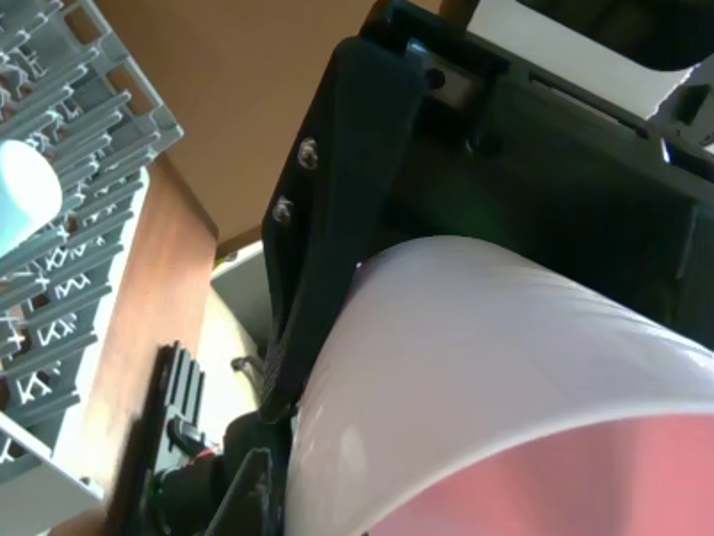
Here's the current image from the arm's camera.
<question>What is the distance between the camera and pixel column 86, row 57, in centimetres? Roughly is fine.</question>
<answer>57 cm</answer>
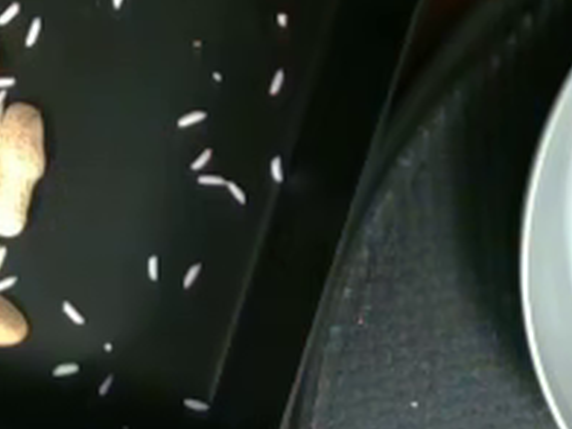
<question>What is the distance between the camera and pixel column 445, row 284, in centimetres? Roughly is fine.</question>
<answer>26 cm</answer>
